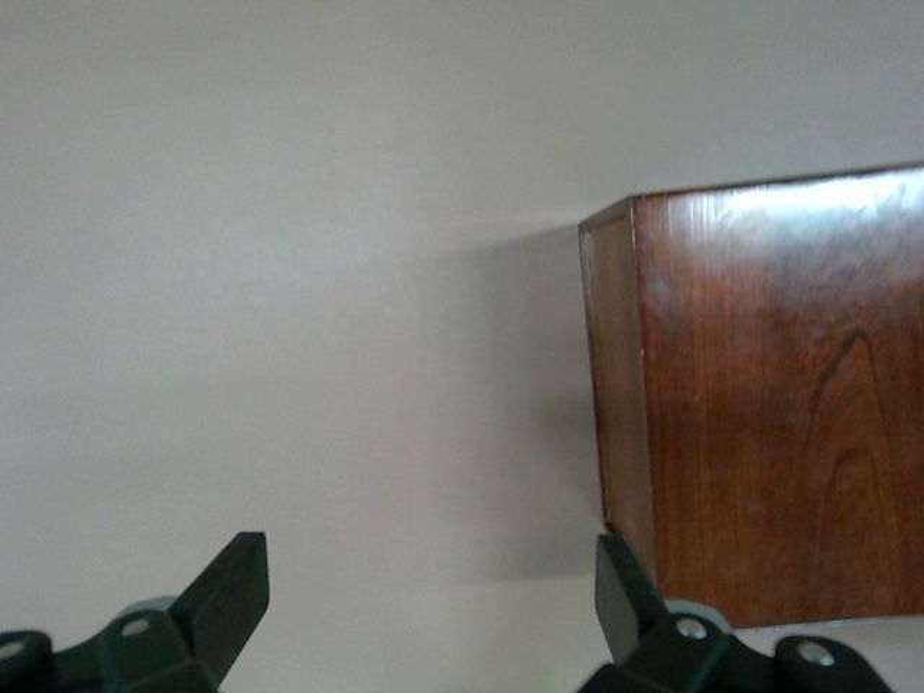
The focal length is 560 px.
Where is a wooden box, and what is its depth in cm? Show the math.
Location: (764, 390)
Edge pixels: (750, 187), (785, 623)
Size in the image = sqrt((785 - 750)^2 + (623 - 187)^2) = 437 px
True size: about 33.5 cm
Depth = focal length * true size / size in the image = 560 * 33.5 / 437 = 42.9 cm
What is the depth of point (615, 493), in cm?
56.4
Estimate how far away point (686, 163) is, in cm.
59.5
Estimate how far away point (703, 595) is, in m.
0.433
